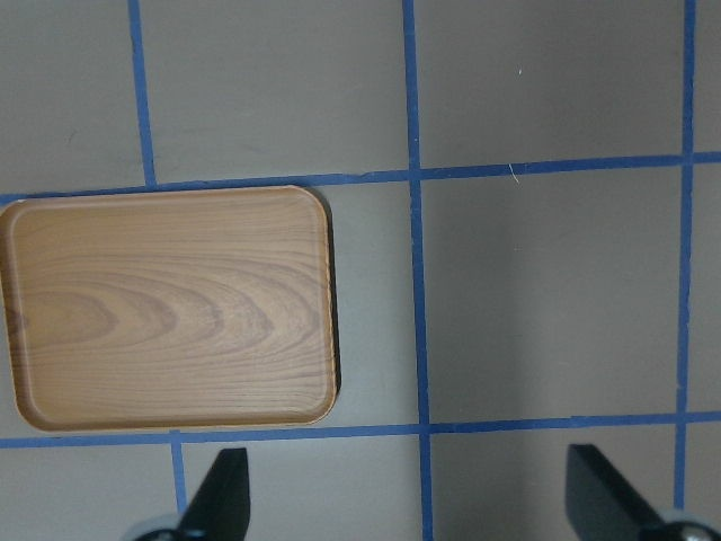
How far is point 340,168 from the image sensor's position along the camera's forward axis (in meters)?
0.475

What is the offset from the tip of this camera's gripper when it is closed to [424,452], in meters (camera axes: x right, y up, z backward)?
(0.046, -0.116, -0.343)

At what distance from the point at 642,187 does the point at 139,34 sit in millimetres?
472

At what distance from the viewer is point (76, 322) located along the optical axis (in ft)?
1.631

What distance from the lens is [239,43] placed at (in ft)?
1.529

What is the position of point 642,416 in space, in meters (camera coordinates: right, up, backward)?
(0.263, -0.136, -0.492)

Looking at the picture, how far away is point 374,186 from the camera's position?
476 millimetres

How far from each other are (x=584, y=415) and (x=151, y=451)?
41.9cm

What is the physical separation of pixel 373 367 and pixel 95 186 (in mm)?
309

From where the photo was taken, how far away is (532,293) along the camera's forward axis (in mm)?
483

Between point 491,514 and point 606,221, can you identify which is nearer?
point 606,221

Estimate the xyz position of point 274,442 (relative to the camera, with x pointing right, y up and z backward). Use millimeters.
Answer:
(-86, -165, -506)

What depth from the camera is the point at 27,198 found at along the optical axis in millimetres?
485

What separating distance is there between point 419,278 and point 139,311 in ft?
0.874

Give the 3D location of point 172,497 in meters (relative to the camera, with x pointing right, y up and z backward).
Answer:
(-0.189, -0.223, -0.517)

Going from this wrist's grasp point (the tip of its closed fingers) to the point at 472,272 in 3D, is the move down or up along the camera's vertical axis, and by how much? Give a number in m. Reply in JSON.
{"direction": "up", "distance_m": 0.058}

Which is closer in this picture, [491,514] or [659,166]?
[659,166]

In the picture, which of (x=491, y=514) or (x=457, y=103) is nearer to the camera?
(x=457, y=103)

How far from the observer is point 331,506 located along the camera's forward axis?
0.512m

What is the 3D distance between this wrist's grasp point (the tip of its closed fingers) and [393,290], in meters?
0.329

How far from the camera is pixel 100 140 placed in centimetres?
47.9

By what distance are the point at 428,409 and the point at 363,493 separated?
10.6 centimetres

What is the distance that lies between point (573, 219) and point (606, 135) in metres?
0.078

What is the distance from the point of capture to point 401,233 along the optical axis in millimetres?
480

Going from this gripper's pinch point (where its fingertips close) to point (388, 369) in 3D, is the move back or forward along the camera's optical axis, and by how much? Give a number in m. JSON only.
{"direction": "forward", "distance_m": 0.335}
